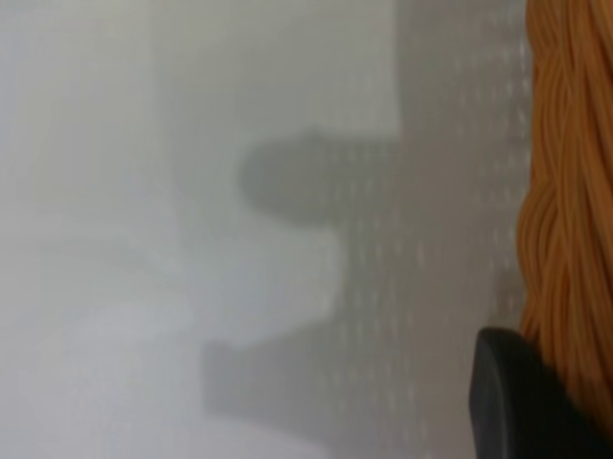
What distance separates the spot at (537,400) from the camera, in cm? Use a full sentence. Answer: The spot at (537,400) sits 9.7 centimetres from the camera.
Please compare the spot at (510,373) and the spot at (3,250) and say which is nearer to the camera. Use a full sentence. Answer: Between the spot at (510,373) and the spot at (3,250), the lens is nearest to the spot at (510,373).
I'd like the distance from the camera to the spot at (553,385). (Unit: cm) Use a full sentence. Answer: The spot at (553,385) appears at a camera distance of 10.2 centimetres.
From this vantage point, how far off is the spot at (545,410), in cm? Use a full sentence. Answer: From the viewpoint of this photo, the spot at (545,410) is 9.4 centimetres away.
Need depth of the spot at (9,81) from the camera. (Unit: cm) Use a full sentence. Answer: From the viewpoint of this photo, the spot at (9,81) is 18.2 centimetres away.
Please tell me the depth of the spot at (5,171) as seen from the camera. (Unit: cm) Use a full sentence. Answer: Along the camera's viewing axis, the spot at (5,171) is 18.1 centimetres out.
